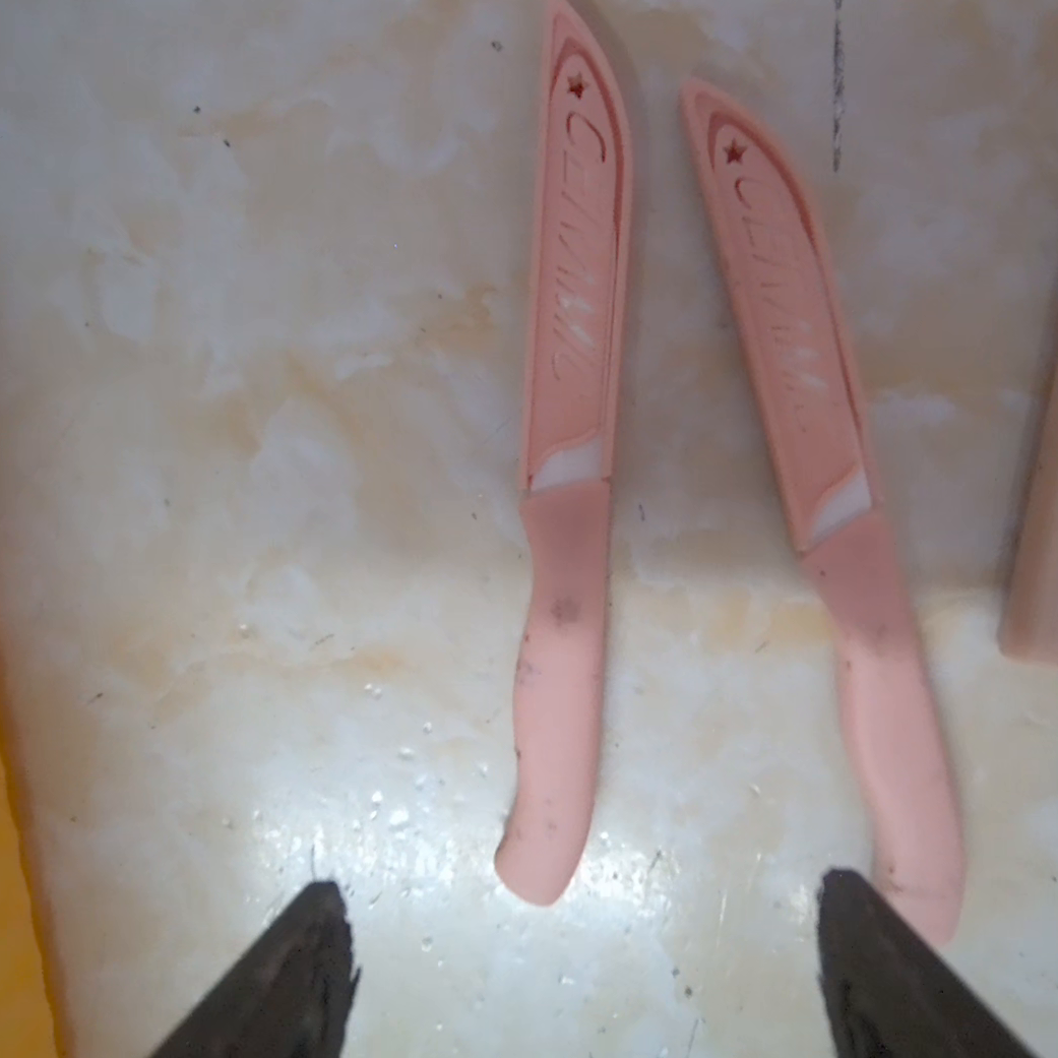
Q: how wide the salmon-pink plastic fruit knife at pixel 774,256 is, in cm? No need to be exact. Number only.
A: 2
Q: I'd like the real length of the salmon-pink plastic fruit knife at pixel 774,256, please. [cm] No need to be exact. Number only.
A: 17
